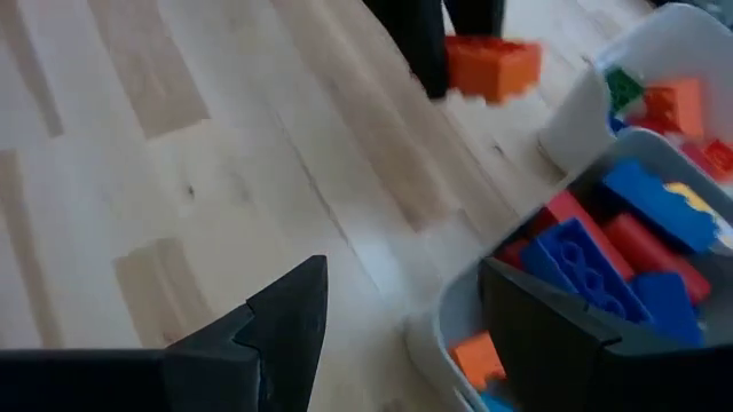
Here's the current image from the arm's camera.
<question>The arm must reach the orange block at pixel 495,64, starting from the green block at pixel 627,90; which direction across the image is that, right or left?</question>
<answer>Left.</answer>
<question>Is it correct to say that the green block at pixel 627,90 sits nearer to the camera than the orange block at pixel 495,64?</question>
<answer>No.</answer>
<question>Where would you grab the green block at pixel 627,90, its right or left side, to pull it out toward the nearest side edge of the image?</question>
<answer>Right.</answer>
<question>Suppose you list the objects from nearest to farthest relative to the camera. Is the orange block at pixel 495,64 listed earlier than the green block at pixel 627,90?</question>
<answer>Yes.</answer>
